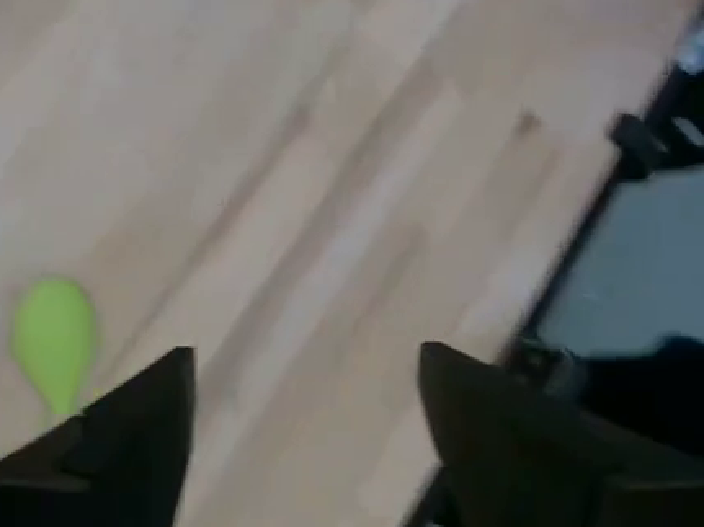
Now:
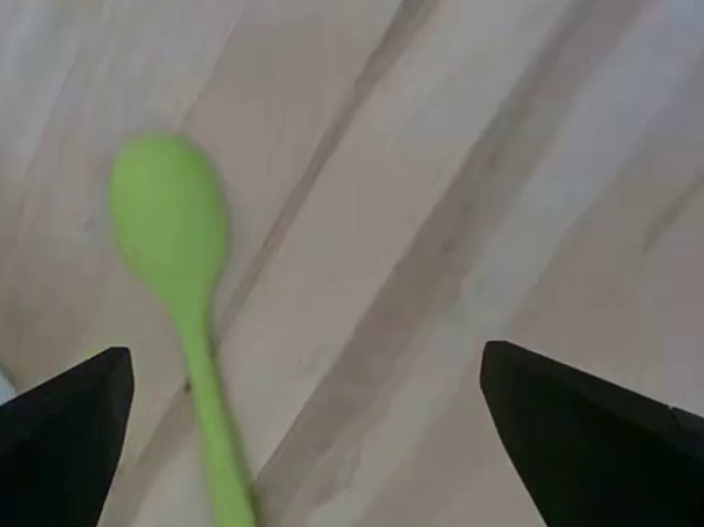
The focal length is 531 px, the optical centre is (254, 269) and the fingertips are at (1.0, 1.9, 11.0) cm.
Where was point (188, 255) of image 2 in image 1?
[69, 359]
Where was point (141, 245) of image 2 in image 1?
[32, 352]
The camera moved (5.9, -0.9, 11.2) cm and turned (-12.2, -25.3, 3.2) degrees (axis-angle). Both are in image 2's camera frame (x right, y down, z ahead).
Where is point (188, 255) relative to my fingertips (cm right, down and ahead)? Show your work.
In image 1: (69, 359)
Lens distortion: small
With the camera's turn undone = (69, 359) rotated by (12.2, 25.3, -3.2) degrees = (314, 245)
Disparity in x = 314 − 188 = 126 px
Pixels from centre = 314 − 254 = 60 px
Depth = (focal length × move right − pixels from centre × move ahead) / disparity = (531 × 5.9 − 60 × 11.2) / 126 = (3132.9 − 672) / 126 = 2460.9 / 126 = 19.5 cm
Right of the camera = (x − centre x) × depth / focal length = (188 − 254) × 19.5 / 531 = -2.4 cm
Down from the camera = (y − centre y) × depth / focal length = (255 − 269) × 19.5 / 531 = -0.5 cm
From the fingertips = (right, down, depth) − fingertips = (-2.4, -0.5, 19.5) − (1.0, 1.9, 11.0) = (-3.4, -2.4, 8.5) cm
Between the fingers? no
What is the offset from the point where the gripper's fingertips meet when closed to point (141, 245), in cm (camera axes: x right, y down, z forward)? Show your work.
In image 1: (32, 352)
Lens distortion: small
With the camera's turn undone = (32, 352) rotated by (12.2, 25.3, -3.2) degrees = (281, 239)
Disparity in x = 281 − 141 = 140 px
Pixels from centre = 281 − 254 = 27 px
Depth = (focal length × move right − pixels from centre × move ahead) / disparity = (531 × 5.9 − 27 × 11.2) / 140 = (3132.9 − 302.4) / 140 = 2830.5 / 140 = 20.2 cm
Right of the camera = (x − centre x) × depth / focal length = (141 − 254) × 20.2 / 531 = -4.3 cm
Down from the camera = (y − centre y) × depth / focal length = (245 − 269) × 20.2 / 531 = -0.9 cm
From the fingertips = (right, down, depth) − fingertips = (-4.3, -0.9, 20.2) − (1.0, 1.9, 11.0) = (-5.3, -2.8, 9.2) cm
Between the fingers? no
